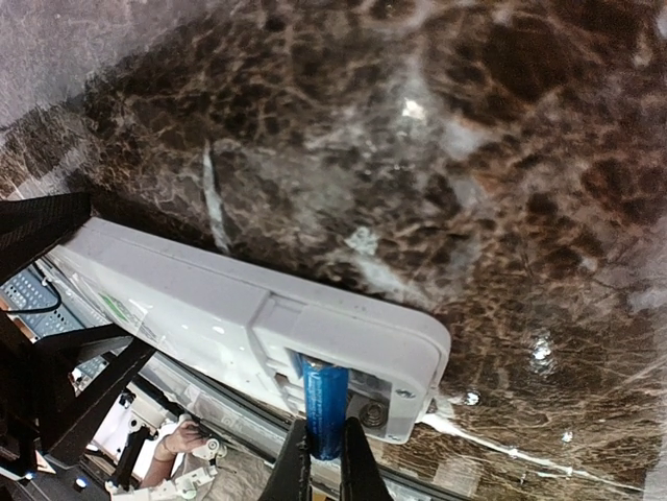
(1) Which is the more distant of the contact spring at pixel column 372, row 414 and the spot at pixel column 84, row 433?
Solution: The spot at pixel column 84, row 433
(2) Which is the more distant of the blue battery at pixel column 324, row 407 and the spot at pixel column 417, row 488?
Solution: The spot at pixel column 417, row 488
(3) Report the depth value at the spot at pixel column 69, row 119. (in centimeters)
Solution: About 7.4 centimeters
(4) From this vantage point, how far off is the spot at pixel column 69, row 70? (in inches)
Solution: About 2.3 inches
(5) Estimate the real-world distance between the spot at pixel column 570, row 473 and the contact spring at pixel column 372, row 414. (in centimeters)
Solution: About 8.5 centimeters
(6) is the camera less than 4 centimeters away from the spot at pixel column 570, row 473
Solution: No
